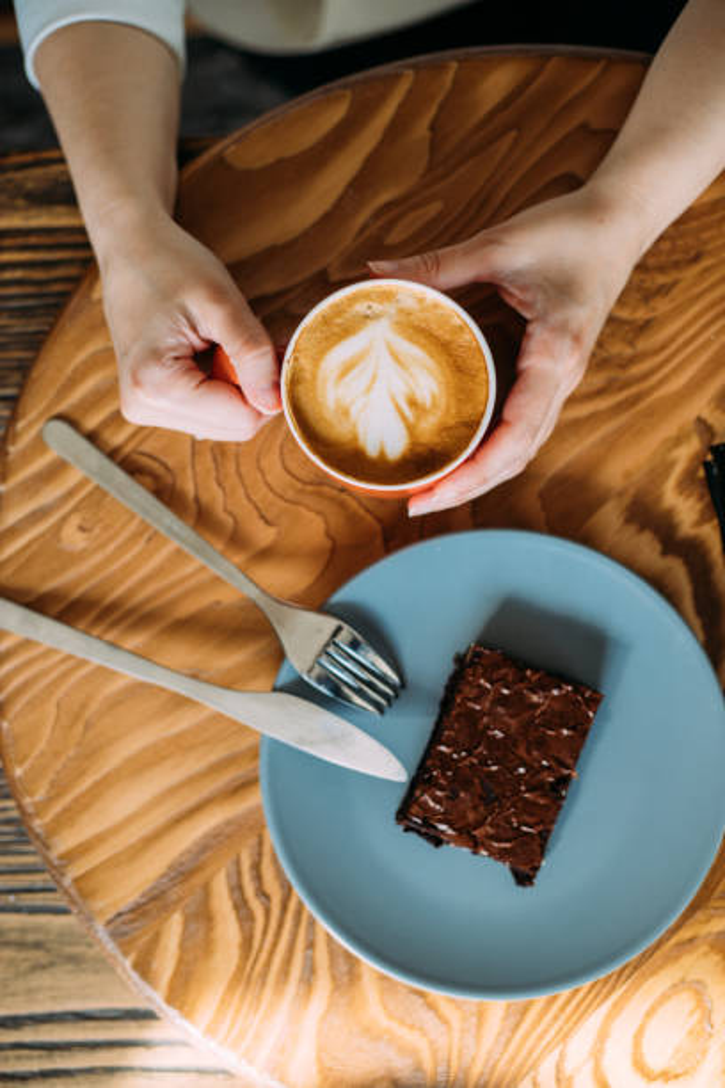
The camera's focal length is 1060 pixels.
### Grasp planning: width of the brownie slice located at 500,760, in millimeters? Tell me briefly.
To fit around the brownie slice located at 500,760, the fingers should spread 61 millimeters.

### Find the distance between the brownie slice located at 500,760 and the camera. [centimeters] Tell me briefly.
In this image, the depth of the brownie slice located at 500,760 is roughly 44.8 centimeters.

